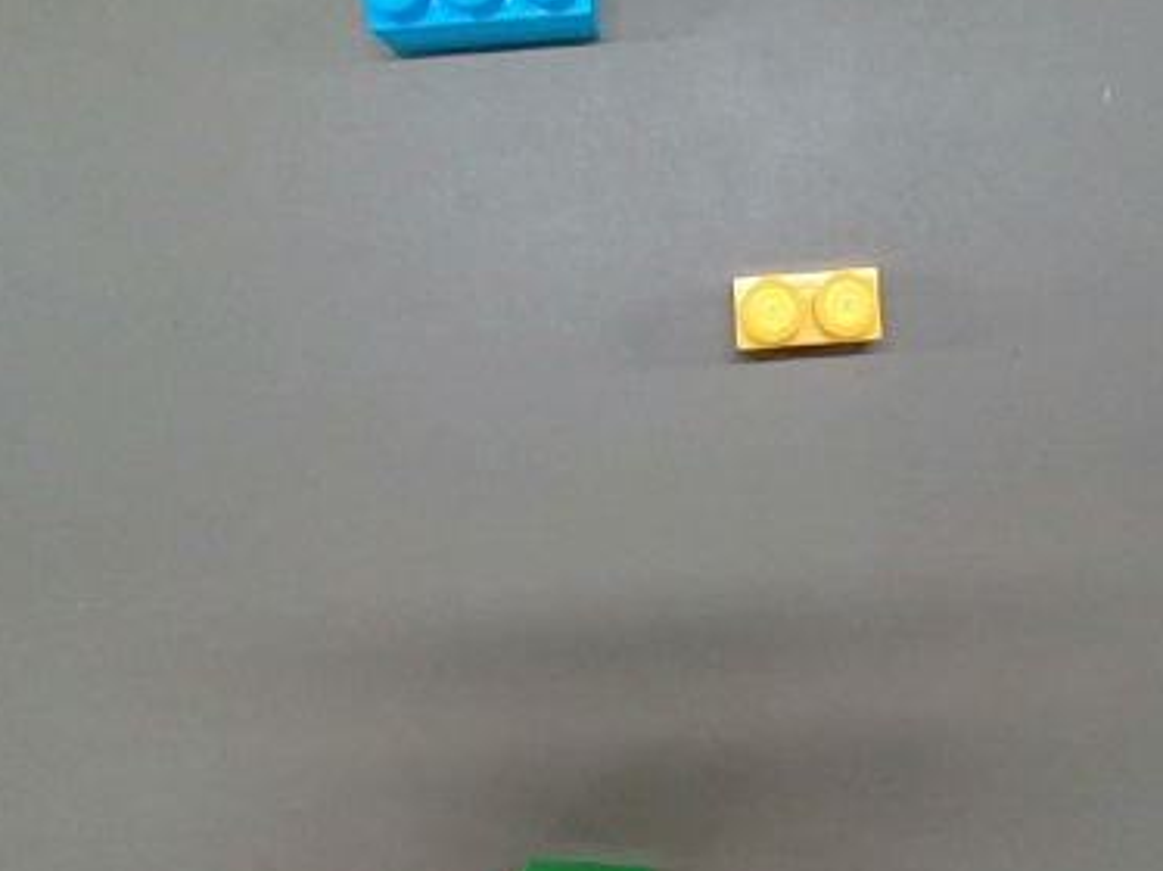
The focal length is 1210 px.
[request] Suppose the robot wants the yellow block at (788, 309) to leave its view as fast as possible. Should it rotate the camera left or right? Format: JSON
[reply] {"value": "left"}
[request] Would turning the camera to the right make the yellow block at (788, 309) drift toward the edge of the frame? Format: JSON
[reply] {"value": "no"}
